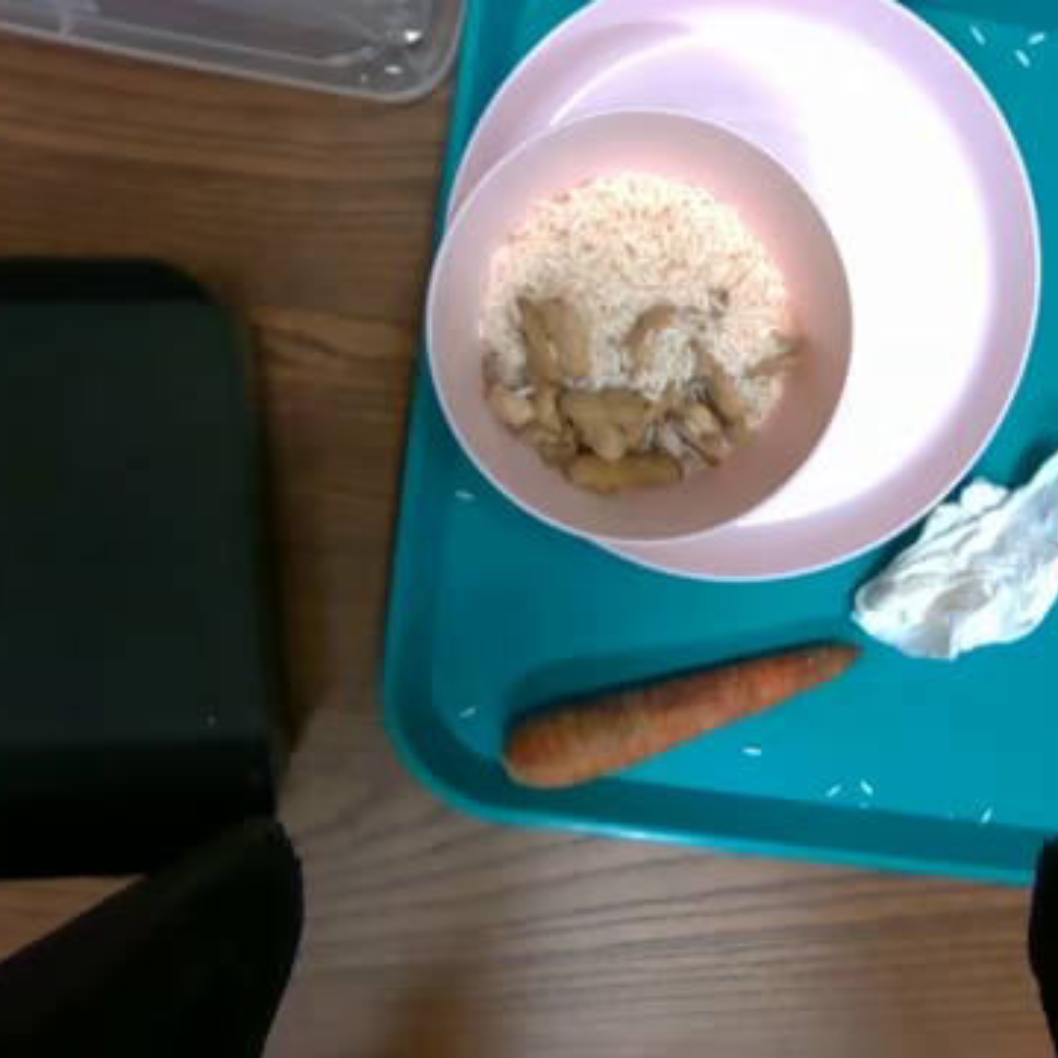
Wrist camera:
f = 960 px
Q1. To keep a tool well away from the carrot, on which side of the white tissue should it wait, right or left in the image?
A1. Right.

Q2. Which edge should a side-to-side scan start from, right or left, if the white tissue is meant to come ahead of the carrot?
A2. Right.

